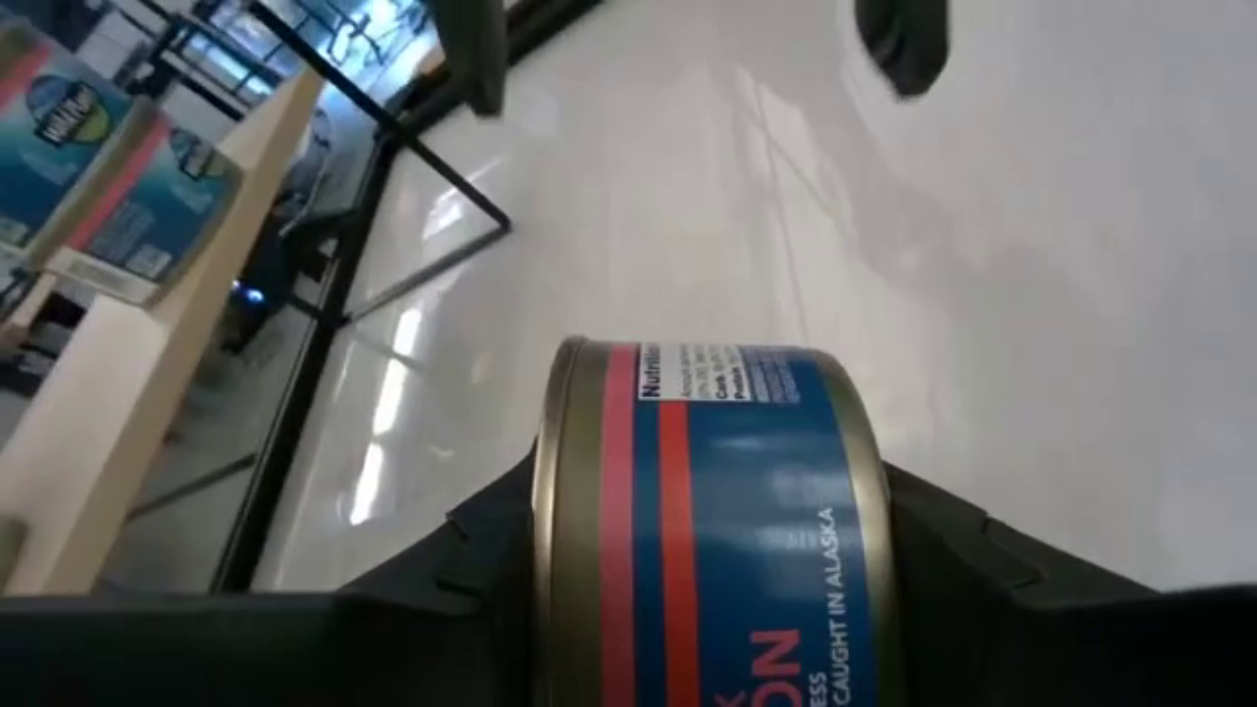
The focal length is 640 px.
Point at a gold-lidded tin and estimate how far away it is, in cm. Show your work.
Position in the image: (713, 503)
Edges: (535, 523), (888, 519)
Apparent span = √((888 - 535)² + (523 - 519)²) = 353 px
Real span ≈ 4.2 cm
Distance from the camera = focal length × real span / apparent span = 640 × 4.2 / 353 = 7.6 cm
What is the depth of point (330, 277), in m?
0.553
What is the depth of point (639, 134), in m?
0.386
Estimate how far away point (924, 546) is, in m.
0.069
